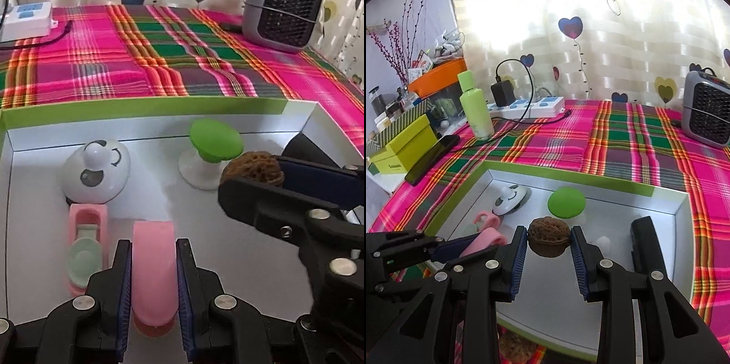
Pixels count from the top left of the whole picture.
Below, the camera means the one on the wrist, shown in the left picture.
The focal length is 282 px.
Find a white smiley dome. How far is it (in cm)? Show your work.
Location: (98, 168)
Edges: (60, 171), (129, 171)
Span in the image = 129 - 60 = 69 px
Physical span ≈ 3.8 cm
Depth = focal length · physical span / span in the image = 282 · 3.8 / 69 = 15.5 cm
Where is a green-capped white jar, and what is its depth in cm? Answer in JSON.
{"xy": [214, 149], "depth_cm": 15.2}
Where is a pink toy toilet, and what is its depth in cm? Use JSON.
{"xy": [86, 239], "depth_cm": 11.5}
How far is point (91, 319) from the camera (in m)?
0.07
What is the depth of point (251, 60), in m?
0.31
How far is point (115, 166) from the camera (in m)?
0.14
